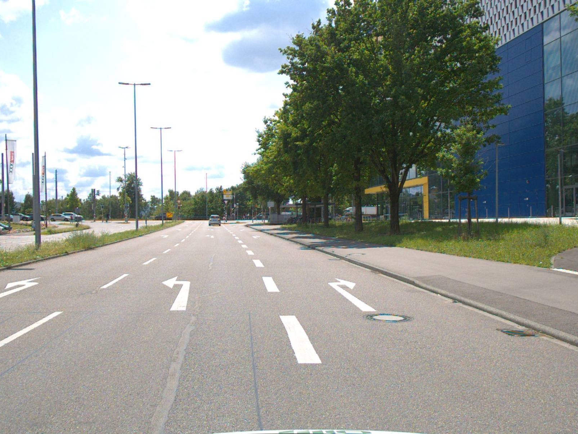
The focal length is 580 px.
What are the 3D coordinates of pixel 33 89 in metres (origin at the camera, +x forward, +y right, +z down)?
(22.05, -9.63, -4.60)

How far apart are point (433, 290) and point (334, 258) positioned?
10116 millimetres

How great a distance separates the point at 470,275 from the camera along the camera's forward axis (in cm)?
1417

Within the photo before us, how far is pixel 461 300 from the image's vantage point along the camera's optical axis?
35.9 ft

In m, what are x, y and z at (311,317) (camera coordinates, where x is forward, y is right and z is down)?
(9.13, 0.35, 1.49)

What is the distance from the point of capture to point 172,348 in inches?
265

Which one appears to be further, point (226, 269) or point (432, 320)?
point (226, 269)

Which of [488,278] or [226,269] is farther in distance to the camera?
[226,269]

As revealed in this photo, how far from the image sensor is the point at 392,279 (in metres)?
15.1

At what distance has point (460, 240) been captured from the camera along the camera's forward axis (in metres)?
23.6

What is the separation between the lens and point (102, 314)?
910cm

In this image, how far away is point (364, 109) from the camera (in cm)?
3179

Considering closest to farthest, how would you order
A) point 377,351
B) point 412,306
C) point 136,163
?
point 377,351
point 412,306
point 136,163

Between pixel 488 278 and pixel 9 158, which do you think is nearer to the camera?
pixel 488 278

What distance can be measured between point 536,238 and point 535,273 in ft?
22.3

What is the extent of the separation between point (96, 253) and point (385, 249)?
1196 centimetres

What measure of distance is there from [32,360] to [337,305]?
542 cm

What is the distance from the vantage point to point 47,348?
268 inches

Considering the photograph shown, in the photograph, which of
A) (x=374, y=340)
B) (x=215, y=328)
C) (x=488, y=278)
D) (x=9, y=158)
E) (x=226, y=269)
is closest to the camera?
(x=374, y=340)

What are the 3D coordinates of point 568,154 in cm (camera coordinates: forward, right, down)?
(6197, 2979, -634)

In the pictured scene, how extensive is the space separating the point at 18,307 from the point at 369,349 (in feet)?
20.2

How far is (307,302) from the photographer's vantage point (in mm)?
10694

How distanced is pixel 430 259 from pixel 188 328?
478 inches
